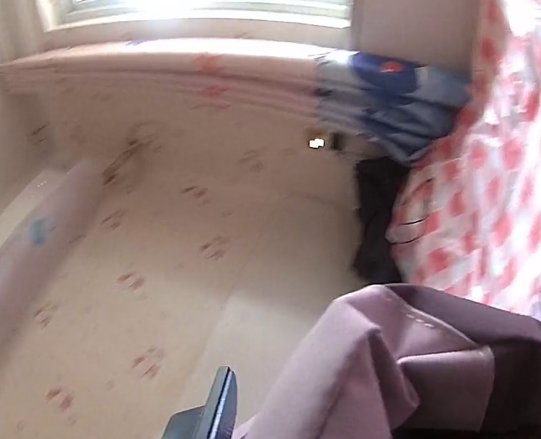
measured depth of point [410, 32] ... 103 cm.
point [295, 27] range from camera ... 121 cm.
camera range to point [68, 132] ... 192 cm.
distance camera to point [45, 386] ... 113 cm.
shallower of point [365, 211] and point [242, 238] ... Point [365, 211].
depth to point [419, 359] ... 8 cm.
